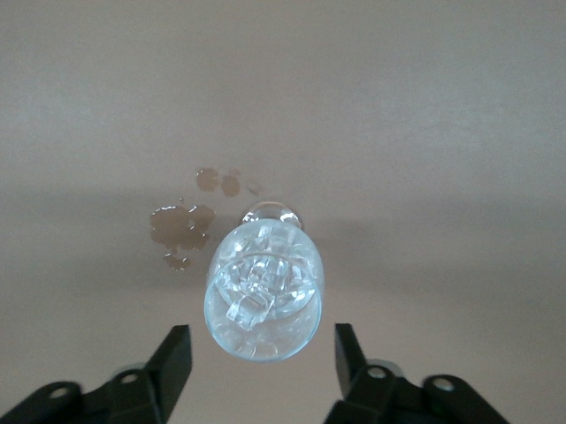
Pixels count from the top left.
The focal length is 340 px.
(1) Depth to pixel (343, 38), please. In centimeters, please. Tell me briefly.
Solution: Relative to the camera, pixel (343, 38) sits at a depth of 34.4cm.
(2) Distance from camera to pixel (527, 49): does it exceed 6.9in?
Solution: Yep
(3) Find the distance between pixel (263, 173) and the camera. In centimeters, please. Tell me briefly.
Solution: From where the picture was taken, pixel (263, 173) is about 36.5cm away.
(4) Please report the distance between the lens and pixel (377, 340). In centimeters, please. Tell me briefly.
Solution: Pixel (377, 340) lies at roughly 39.7cm from the camera.
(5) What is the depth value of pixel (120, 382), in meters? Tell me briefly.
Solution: Seen from the camera, pixel (120, 382) lies at a depth of 0.108m.
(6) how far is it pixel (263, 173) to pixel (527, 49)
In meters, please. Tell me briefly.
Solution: The 3D distance between pixel (263, 173) and pixel (527, 49) comes to 0.300m.
